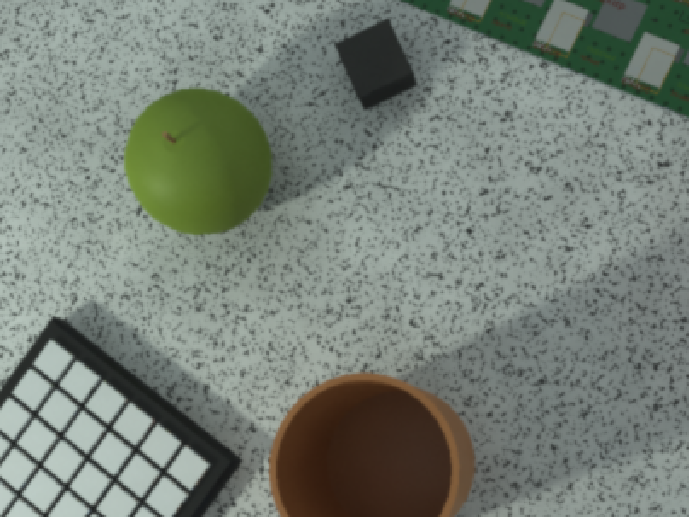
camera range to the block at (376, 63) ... 0.477 meters
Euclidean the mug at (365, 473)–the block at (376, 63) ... 0.212 meters
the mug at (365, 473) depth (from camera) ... 0.449 meters
